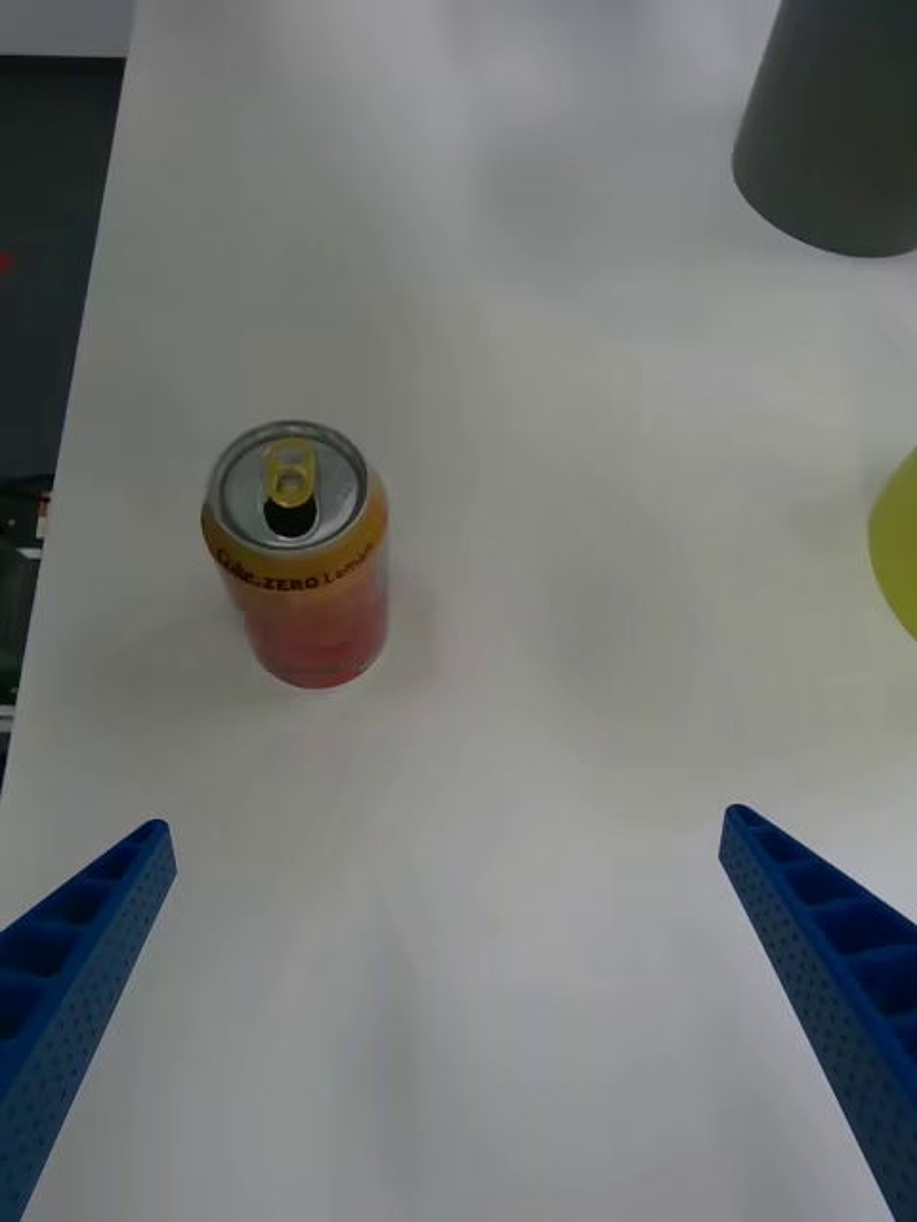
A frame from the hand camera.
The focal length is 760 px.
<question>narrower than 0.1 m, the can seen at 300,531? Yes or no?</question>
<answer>Yes.</answer>
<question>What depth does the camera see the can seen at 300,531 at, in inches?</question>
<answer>About 10 in.</answer>
